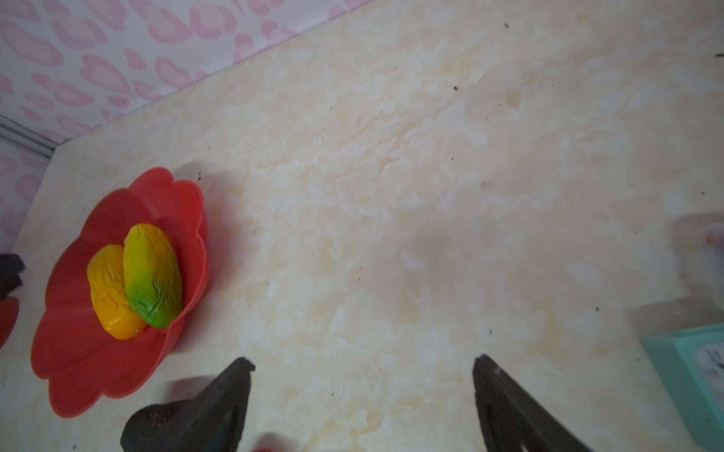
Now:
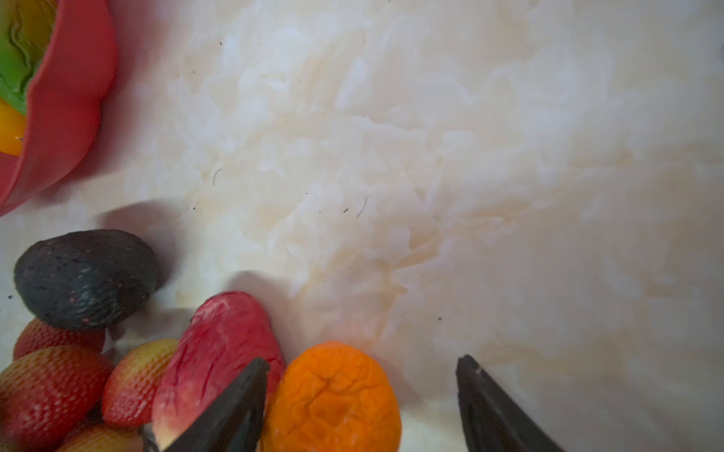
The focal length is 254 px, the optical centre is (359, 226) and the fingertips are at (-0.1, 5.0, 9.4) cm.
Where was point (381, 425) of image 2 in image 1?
out of view
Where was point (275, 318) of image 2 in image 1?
out of view
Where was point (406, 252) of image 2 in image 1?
[365, 424]
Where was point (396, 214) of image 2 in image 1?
[359, 399]
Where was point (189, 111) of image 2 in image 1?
[244, 319]
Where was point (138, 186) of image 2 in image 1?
[203, 364]
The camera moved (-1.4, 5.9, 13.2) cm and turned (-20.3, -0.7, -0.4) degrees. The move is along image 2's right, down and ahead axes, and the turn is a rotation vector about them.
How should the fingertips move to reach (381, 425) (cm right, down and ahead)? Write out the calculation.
Match in image 1: out of view, so can't triangulate
Estimated depth: about 8.6 cm
Right of the camera: about 0.7 cm
Down from the camera: about 6.3 cm
From the fingertips = (right, down, depth) - fingertips = (0.7, 6.3, 8.6) - (-0.1, 5.0, 9.4) = (0.8, 1.3, -0.8) cm
Between the fingers? yes
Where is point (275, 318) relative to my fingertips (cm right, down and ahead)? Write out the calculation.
Match in image 1: out of view, so can't triangulate
Estimated depth: about 13.5 cm
Right of the camera: about -4.5 cm
Down from the camera: about 4.6 cm
From the fingertips = (right, down, depth) - fingertips = (-4.5, 4.6, 13.5) - (-0.1, 5.0, 9.4) = (-4.4, -0.4, 4.1) cm
Between the fingers? no
